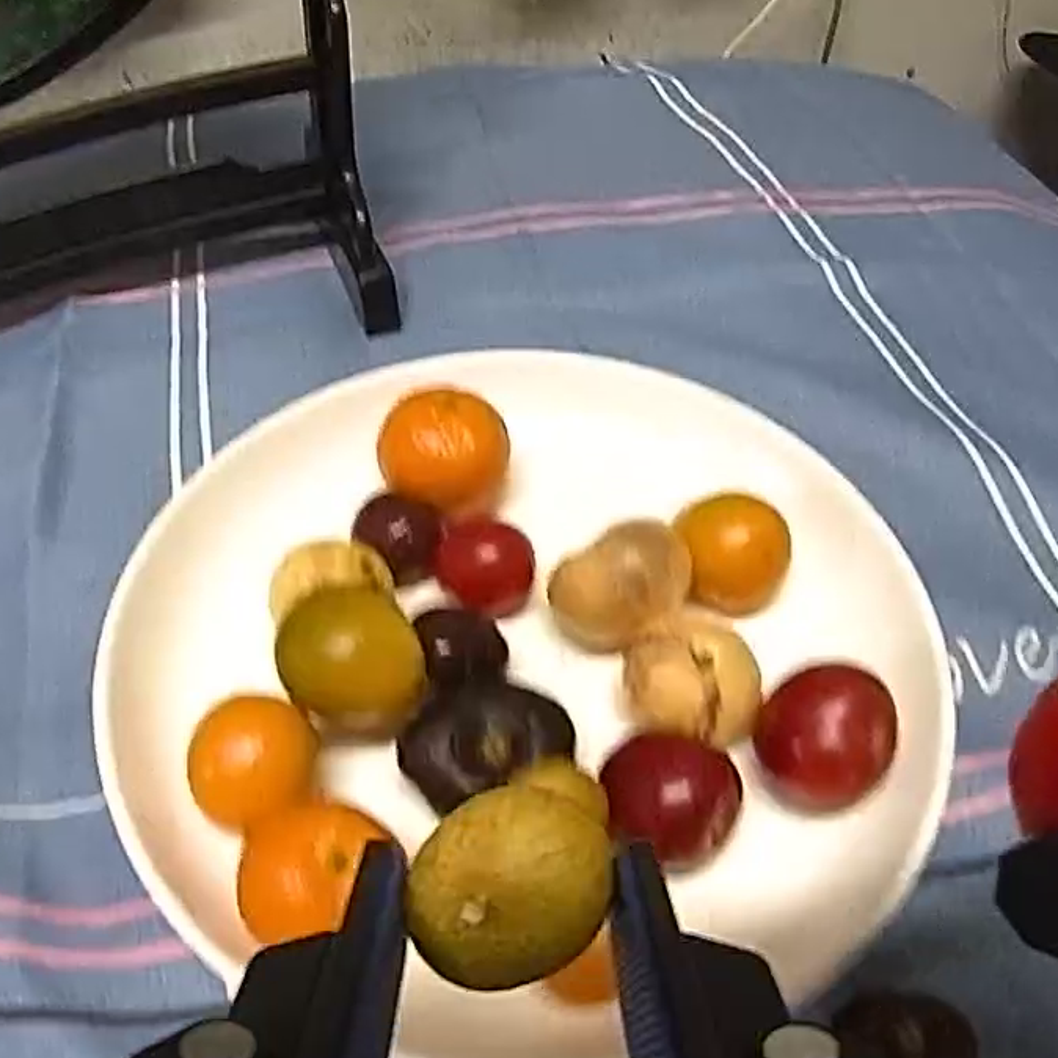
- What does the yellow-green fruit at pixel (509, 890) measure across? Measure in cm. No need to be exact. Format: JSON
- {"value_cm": 3}
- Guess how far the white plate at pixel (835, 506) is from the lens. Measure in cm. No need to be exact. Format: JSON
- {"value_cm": 31}
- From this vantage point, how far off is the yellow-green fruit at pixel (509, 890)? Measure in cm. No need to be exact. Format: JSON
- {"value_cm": 11}
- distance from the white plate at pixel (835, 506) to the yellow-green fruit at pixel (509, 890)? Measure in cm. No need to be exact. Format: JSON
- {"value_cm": 24}
